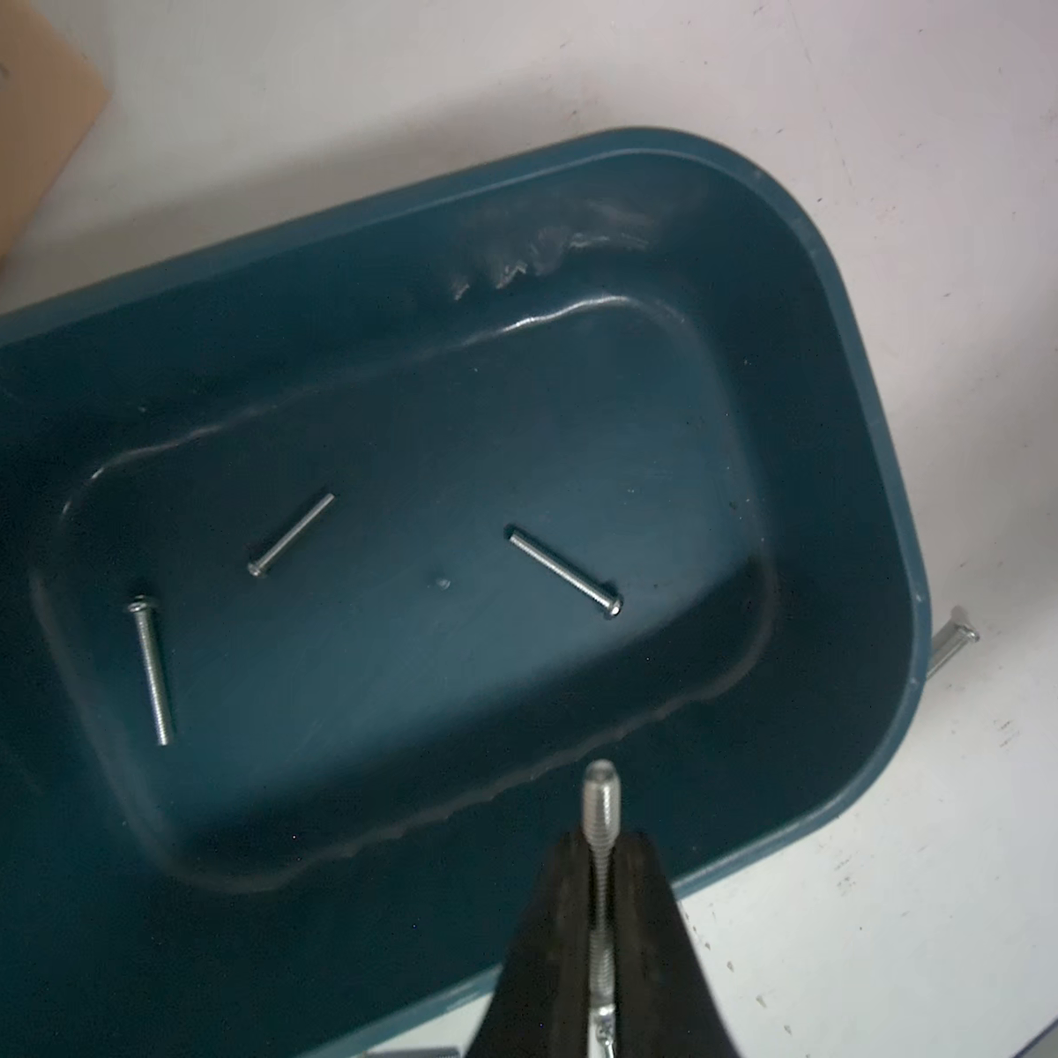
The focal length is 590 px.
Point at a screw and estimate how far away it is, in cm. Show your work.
Position in the image: (143, 607)
Endpoints: (140, 596), (158, 743)
Size in pixels = sqrt((158 - 140)^2 + (743 - 596)^2) = 148 px
Real size ≈ 4.3 cm
Distance = focal length * real size / size in pixels = 590 * 4.3 / 148 = 17.1 cm
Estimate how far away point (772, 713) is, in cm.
18.4
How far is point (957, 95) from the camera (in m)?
0.21
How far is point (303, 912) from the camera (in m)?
0.18
